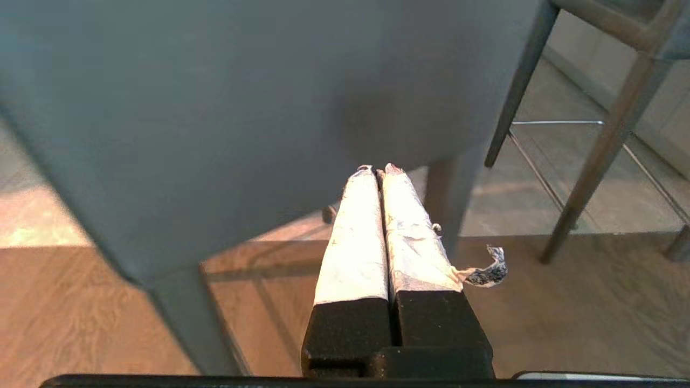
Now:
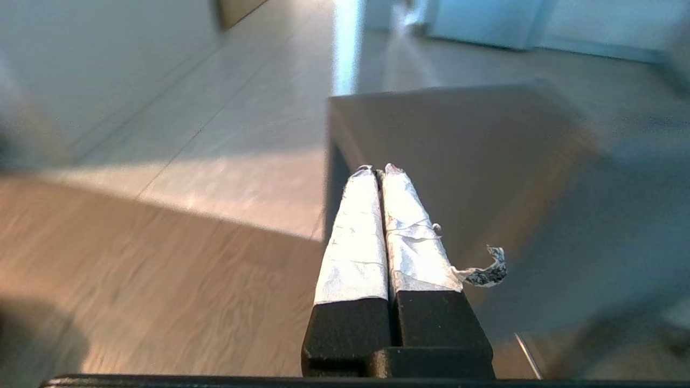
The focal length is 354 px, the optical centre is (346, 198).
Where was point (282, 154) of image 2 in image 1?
hidden
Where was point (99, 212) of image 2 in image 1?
out of view
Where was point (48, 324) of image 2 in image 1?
out of view
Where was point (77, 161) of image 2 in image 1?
out of view
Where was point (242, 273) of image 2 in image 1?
[84, 299]
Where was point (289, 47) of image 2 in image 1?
hidden
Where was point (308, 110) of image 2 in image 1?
hidden
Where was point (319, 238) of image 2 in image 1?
hidden
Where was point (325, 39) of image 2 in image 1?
hidden
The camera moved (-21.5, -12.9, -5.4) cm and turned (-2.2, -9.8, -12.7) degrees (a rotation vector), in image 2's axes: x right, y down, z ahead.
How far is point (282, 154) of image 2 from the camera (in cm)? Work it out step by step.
Match in image 1: hidden, so can't triangulate
Estimated depth ≈ 133.3 cm
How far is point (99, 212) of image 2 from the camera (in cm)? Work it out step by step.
Match in image 1: out of view, so can't triangulate
Estimated depth ≈ 111.2 cm
